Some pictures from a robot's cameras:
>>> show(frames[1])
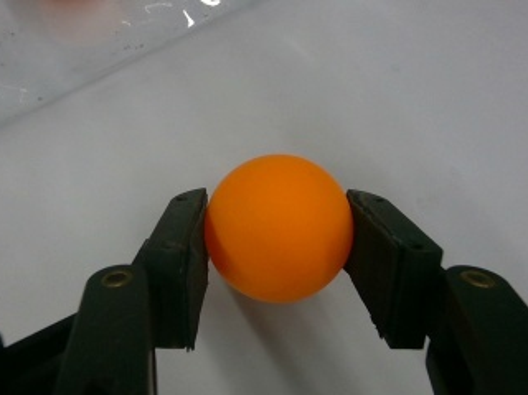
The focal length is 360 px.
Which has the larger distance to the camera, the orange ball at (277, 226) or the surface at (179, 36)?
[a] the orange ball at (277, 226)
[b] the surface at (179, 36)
b
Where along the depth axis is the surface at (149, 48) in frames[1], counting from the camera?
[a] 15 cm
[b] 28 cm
a
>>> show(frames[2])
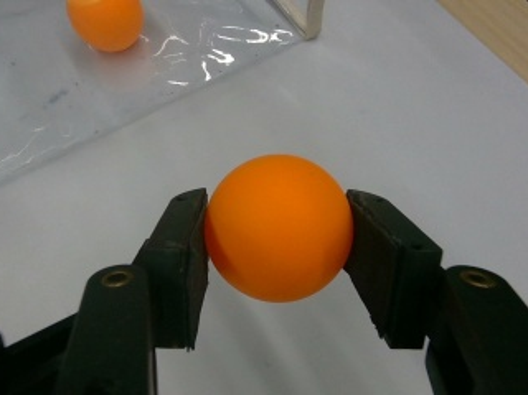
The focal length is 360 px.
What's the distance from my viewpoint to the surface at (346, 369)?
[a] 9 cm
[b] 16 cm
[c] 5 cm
b
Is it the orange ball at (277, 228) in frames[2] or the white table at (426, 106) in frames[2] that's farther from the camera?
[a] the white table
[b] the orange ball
a
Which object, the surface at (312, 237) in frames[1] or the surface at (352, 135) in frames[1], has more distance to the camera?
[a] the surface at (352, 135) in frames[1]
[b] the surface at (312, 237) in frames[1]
a
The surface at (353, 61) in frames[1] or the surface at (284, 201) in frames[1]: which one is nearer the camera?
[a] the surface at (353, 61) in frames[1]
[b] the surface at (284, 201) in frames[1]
b
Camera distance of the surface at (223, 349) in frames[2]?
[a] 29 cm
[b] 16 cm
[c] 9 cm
b
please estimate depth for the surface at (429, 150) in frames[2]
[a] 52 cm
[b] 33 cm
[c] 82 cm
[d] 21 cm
d
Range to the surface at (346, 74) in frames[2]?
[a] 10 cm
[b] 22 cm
b
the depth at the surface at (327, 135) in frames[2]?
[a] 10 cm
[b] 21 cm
b
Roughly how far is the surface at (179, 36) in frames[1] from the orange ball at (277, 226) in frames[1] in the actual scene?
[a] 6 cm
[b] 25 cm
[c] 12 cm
c
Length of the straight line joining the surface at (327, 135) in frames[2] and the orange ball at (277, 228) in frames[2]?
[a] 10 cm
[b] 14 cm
b
